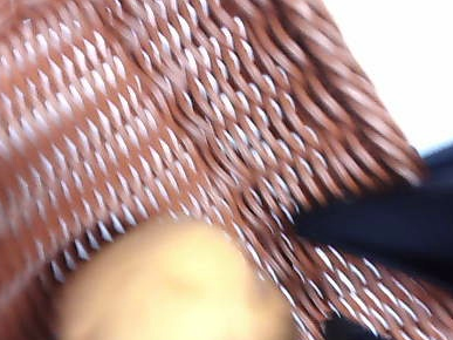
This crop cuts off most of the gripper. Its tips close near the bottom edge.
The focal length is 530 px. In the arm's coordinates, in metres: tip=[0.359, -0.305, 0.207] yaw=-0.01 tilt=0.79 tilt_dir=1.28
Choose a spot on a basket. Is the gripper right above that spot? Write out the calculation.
Basket: at (0, 120)
Spot straight below the gripper: (149, 332)
Gap right in the picture ≈ -0.042 m
Gap up in the picture ≈ 0.062 m
Picture right, in the arm's axes = (cos(yaw), sin(yaw)) = (cos(-0.01), sin(-0.01)) = (1.000, -0.010)
Picture up, in the arm's axes = (-sin(yaw), cos(yaw)) = (0.010, 1.000)
Move = gap right × picture right + gap up × picture up = -0.042 × (1.000, -0.010) + 0.062 × (0.010, 1.000) = (-0.041, 0.062) m
New position = tip + move = (0.359, -0.305) + (-0.041, 0.062) = (0.318, -0.243) m
Length of the move = √((-0.041)² + 0.062²) = 0.074 m
Lined up (within 0.02 m)? 0.074 ≥ 0.02, so no
